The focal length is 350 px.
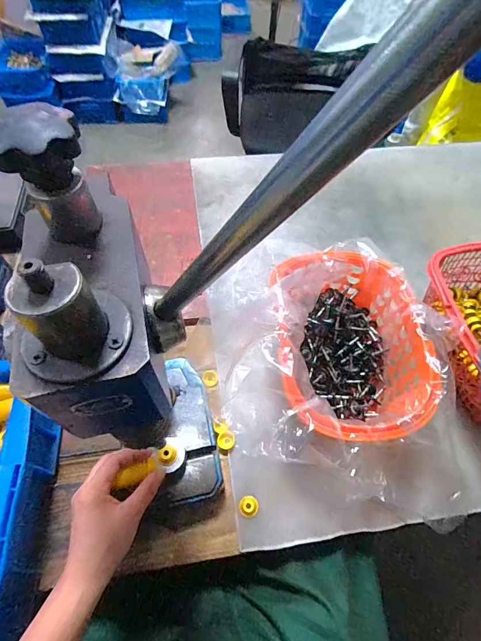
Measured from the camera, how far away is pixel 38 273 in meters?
0.14

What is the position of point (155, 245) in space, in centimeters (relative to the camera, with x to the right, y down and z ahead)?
(-16.4, -14.3, 67.7)

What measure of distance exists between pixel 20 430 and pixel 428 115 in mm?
1731

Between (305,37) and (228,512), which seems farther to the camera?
(305,37)

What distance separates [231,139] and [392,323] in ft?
5.35

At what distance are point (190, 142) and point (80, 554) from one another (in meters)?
1.88

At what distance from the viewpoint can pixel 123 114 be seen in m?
1.78

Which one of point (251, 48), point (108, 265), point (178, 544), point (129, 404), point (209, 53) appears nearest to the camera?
point (108, 265)

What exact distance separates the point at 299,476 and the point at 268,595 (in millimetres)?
149

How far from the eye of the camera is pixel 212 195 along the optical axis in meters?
0.74

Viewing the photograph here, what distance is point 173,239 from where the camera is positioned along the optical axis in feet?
2.26

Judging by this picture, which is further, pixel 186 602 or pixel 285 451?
pixel 186 602

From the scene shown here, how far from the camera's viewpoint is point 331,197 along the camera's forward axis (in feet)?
2.41

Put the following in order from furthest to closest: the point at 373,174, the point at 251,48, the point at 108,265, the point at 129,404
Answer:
the point at 251,48 → the point at 373,174 → the point at 129,404 → the point at 108,265

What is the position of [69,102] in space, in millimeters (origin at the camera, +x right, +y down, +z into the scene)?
(-842, -1075, 1737)

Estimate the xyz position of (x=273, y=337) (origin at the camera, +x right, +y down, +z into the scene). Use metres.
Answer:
(0.039, 0.020, 0.419)

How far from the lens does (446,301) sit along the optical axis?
50.1 cm

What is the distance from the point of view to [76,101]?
1.75m

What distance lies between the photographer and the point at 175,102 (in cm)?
181.4

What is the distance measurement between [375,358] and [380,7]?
173.8 centimetres

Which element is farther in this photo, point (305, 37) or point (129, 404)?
point (305, 37)

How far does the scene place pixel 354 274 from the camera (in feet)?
1.78

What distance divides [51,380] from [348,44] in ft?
6.88
